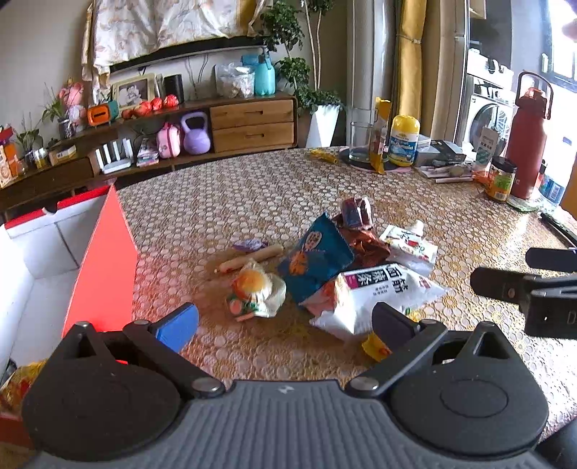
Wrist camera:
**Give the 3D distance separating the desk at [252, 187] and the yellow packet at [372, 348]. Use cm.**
34.2

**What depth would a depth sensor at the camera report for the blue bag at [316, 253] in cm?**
24.5

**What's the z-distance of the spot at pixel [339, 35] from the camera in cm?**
136.0

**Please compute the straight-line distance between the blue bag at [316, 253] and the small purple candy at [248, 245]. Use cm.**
9.8

